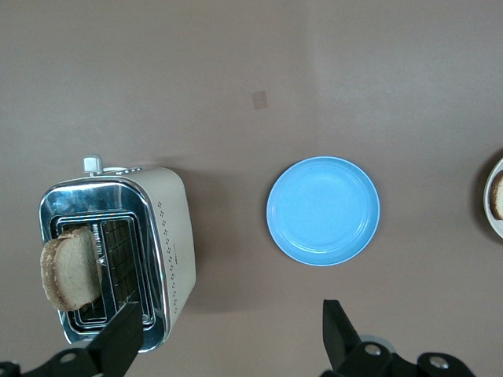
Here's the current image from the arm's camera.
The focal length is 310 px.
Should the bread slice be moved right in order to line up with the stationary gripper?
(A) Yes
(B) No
A

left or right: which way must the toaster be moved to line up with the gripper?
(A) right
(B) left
A

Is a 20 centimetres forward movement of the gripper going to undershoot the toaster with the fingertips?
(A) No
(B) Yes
B

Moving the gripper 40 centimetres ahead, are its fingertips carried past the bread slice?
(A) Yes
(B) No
A

